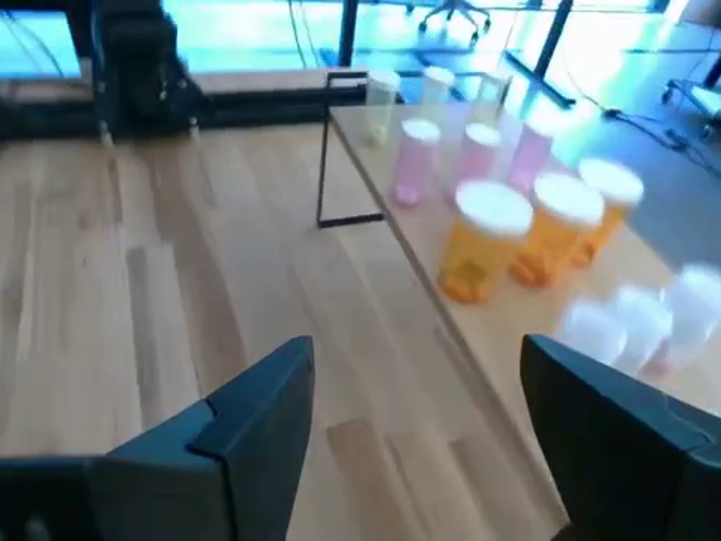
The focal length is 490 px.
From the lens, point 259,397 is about 7.5 centimeters away.
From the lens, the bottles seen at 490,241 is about 27.3 centimeters away.
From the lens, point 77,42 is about 57.0 centimeters away.
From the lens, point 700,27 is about 417.1 centimeters away.
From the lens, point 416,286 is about 51.6 centimeters away.
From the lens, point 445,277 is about 31.0 centimeters away.
